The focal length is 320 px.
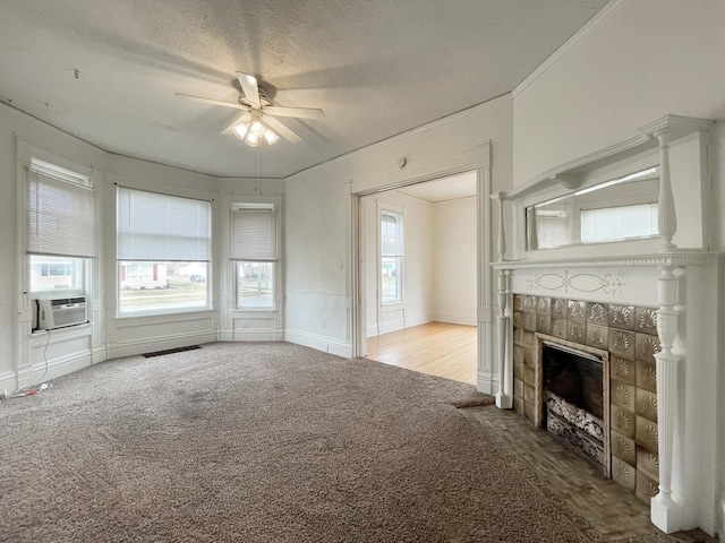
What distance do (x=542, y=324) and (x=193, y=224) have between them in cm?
524

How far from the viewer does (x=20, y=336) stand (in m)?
3.36

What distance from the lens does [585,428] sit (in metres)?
2.15

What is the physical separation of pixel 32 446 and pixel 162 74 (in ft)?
9.83

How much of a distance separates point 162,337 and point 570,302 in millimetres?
5430

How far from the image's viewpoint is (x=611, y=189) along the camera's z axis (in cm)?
196

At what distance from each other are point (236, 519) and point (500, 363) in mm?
2344

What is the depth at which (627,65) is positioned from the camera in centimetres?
188

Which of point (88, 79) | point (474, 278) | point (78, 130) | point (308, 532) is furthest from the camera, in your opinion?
point (474, 278)

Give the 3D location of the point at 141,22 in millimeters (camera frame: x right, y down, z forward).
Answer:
(-1458, -1644, 2084)

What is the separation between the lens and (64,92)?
9.54 feet

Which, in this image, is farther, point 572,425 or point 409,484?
point 572,425

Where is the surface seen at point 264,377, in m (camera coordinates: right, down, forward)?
(-1.14, 1.23, 3.69)

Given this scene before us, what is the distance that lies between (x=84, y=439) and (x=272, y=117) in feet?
10.3

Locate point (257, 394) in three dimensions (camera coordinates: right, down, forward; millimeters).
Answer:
(-1058, 1241, 3197)

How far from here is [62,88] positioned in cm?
285

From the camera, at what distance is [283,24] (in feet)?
6.93

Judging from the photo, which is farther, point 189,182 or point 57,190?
point 189,182

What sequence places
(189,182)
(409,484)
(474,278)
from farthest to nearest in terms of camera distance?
(474,278) > (189,182) > (409,484)

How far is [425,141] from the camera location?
11.9 feet

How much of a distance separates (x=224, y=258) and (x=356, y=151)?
9.81 ft

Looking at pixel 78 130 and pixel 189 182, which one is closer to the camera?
pixel 78 130

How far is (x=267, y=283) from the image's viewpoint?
5762mm
